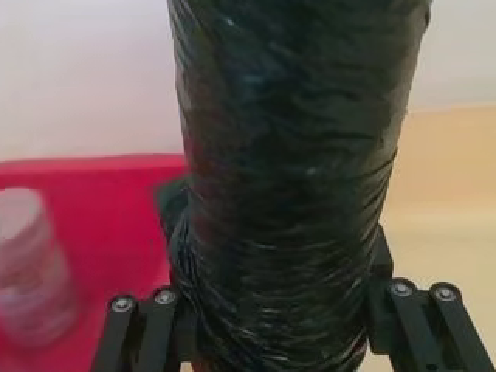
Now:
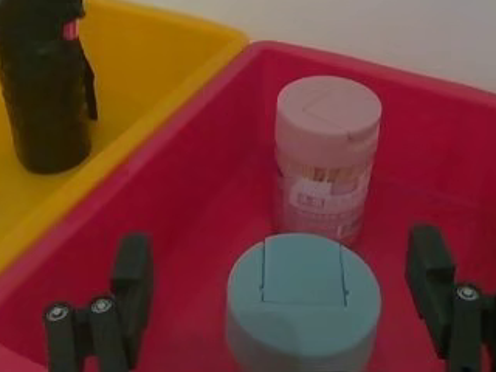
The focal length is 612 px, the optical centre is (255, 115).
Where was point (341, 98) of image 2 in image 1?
[8, 209]
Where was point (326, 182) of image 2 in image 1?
[9, 287]
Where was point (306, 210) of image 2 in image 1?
[9, 313]
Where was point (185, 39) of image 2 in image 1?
out of view
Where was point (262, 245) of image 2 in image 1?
out of view
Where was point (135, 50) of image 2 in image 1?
out of view
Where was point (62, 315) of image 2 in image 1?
on the gripper
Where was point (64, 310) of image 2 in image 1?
on the gripper
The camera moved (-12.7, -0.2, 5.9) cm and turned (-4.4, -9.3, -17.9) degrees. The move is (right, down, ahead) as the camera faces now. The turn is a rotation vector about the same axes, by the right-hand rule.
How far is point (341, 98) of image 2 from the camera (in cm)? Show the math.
Same point in image 1: (8, 209)
Lens distortion: small
Corrected for the turn = (8, 209) rotated by (4.4, 9.3, 17.9) degrees = (108, 98)
Shift in x = 108 - 341 = -233 px
Pixels from centre = 108 - 255 = -147 px
Depth = (focal length * move right - pixels from centre * move ahead) / shift = (612 * (-12.7) - (-147) * 5.9) / (-233) = (-7772.4 - (-867.3)) / (-233) = -6905.1 / (-233) = 29.6 cm
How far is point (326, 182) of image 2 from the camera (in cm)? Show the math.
Same point in image 1: (9, 287)
Lens distortion: small
Corrected for the turn = (9, 287) rotated by (4.4, 9.3, 17.9) degrees = (89, 167)
Shift in x = 89 - 326 = -237 px
Pixels from centre = 89 - 255 = -166 px
Depth = (focal length * move right - pixels from centre * move ahead) / shift = (612 * (-12.7) - (-166) * 5.9) / (-237) = (-7772.4 - (-979.4)) / (-237) = -6793 / (-237) = 28.7 cm
